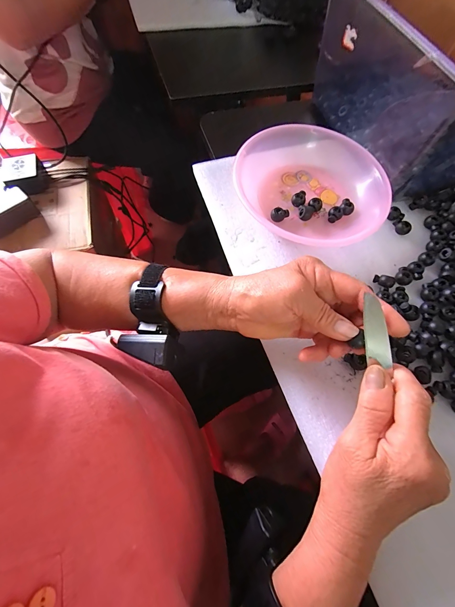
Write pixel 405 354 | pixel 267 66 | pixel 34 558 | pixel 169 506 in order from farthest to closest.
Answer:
pixel 267 66
pixel 405 354
pixel 169 506
pixel 34 558

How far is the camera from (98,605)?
0.152 m

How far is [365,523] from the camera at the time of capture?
19.0 cm

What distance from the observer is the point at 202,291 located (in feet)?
0.862

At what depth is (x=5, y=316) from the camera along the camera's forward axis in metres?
0.206

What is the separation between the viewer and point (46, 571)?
0.146 meters

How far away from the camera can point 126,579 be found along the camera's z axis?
16.6cm

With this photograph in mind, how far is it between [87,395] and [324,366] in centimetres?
21.9

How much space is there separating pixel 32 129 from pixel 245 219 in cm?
68.3

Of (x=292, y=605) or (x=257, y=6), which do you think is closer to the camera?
(x=292, y=605)

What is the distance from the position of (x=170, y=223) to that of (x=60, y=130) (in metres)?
0.540

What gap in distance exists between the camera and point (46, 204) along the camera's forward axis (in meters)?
0.665

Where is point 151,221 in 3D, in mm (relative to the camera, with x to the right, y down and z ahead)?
(-325, -351, 1184)

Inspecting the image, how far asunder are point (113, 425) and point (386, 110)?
0.515 metres

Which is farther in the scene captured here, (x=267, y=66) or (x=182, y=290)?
(x=267, y=66)

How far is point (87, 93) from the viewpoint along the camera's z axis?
661 millimetres

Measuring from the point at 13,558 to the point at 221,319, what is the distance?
0.198 meters

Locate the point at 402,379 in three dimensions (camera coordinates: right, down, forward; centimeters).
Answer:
(13.5, 5.8, 21.3)

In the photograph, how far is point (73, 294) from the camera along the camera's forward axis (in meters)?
0.289

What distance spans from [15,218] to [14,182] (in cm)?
8.0

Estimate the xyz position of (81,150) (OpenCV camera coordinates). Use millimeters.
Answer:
(-383, -399, 724)

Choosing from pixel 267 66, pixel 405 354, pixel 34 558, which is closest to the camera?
pixel 34 558

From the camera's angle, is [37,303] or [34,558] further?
[37,303]
